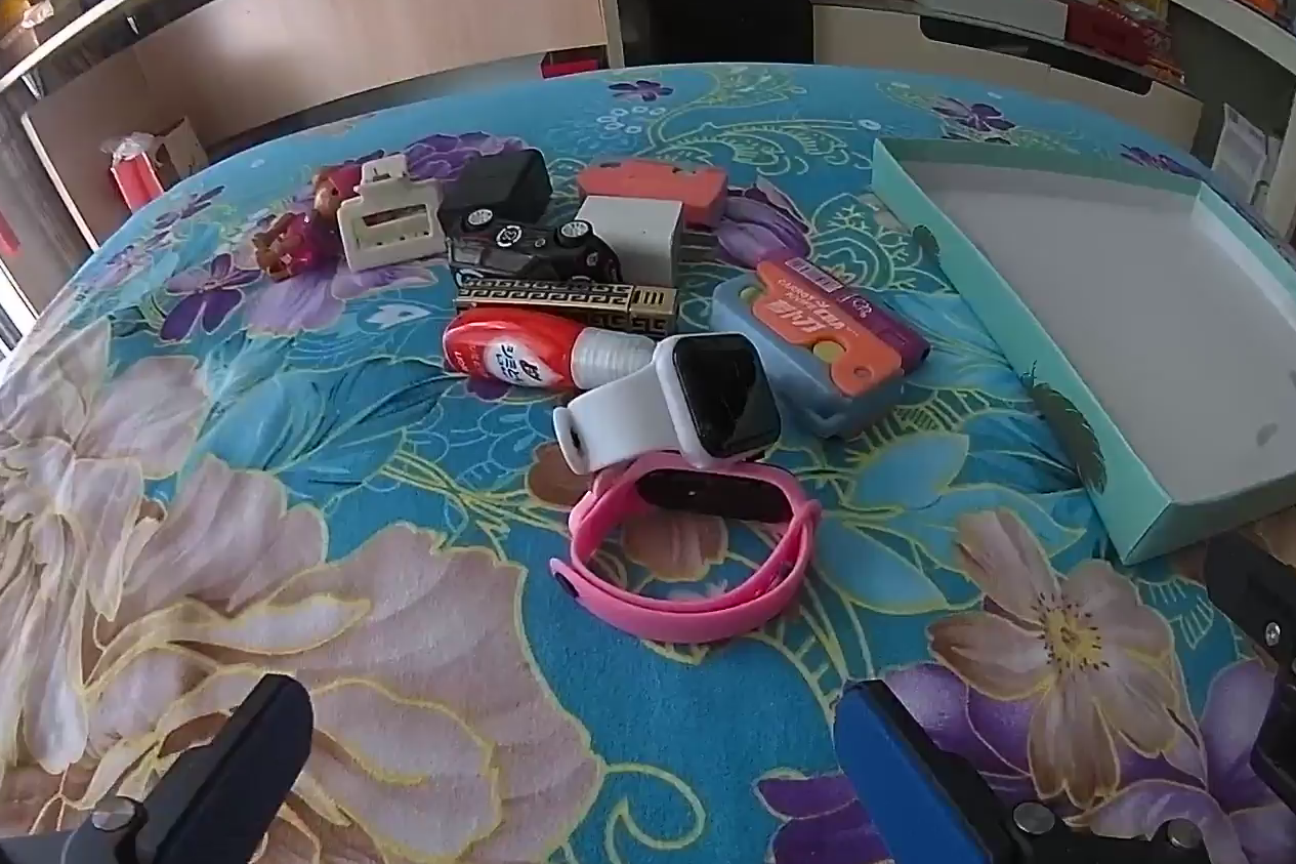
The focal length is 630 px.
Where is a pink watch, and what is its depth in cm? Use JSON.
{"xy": [753, 492], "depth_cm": 15.8}
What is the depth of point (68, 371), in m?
0.275
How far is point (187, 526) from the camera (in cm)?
19.9
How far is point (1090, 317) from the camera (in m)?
0.195
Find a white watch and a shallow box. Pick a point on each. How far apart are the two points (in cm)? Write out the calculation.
White watch: at (702, 400), depth ~ 14.5 cm
Shallow box: at (1049, 243), depth ~ 22.9 cm
Offset across the image ~ 23.4 cm
Depth offset = 22.9 - 14.5 = 8.4 cm
Straight-line distance = sqrt(offset across the image**2 + depth offset**2) = sqrt(23.4**2 + 8.4**2) = 24.9 cm
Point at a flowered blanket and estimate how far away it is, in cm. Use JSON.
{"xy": [559, 858], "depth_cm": 12.3}
